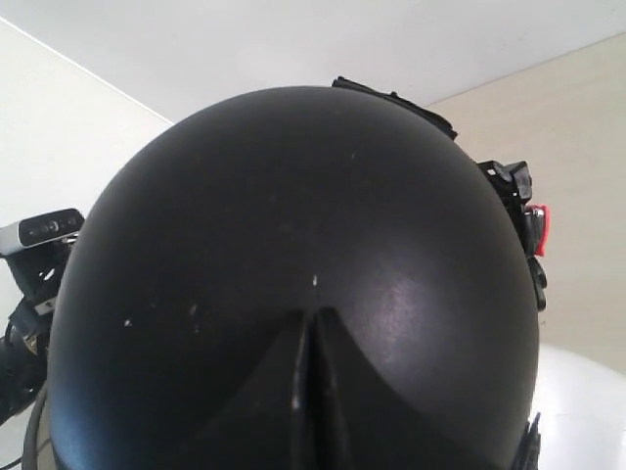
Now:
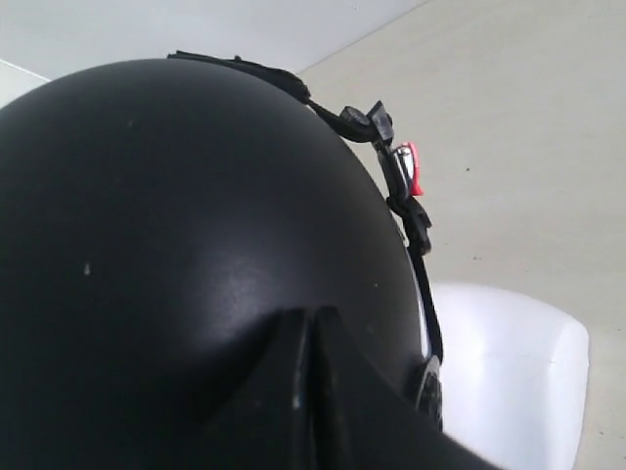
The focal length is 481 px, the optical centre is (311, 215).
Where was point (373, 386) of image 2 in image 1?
on the gripper
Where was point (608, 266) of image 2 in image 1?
out of view
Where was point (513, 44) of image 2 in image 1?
[586, 124]
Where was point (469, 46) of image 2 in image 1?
[542, 122]
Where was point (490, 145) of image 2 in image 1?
[559, 215]
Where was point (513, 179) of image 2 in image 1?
[581, 250]
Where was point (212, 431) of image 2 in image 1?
on the gripper
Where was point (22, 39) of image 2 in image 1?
[123, 74]
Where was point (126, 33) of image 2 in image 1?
[217, 79]
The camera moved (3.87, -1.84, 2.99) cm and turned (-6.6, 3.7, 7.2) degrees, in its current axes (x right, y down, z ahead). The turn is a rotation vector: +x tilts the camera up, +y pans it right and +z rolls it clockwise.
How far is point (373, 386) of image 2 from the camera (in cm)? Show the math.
Match in image 1: it moves with the camera, so can't triangulate
Depth ≈ 8.1 cm
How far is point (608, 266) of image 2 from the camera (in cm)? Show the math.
Match in image 1: out of view, so can't triangulate
Depth ≈ 36.4 cm
